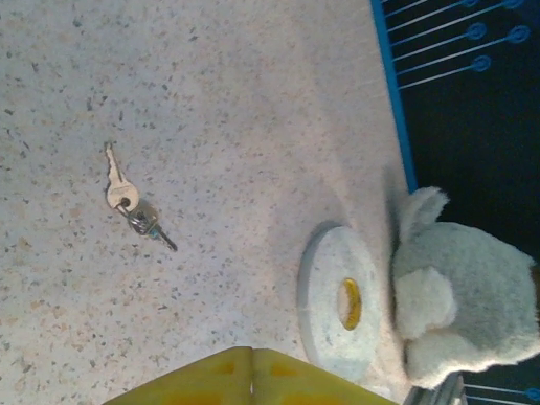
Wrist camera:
- the spot at pixel <225, 382> distance from lens (inches): 3
- camera-to-spot at pixel <413, 22> distance (inches): 21
- the spot at pixel <401, 69> depth (from camera) (inches): 21
- greater camera distance (the spot at pixel <152, 279>, the spot at pixel <440, 290>): spot at pixel <440, 290>
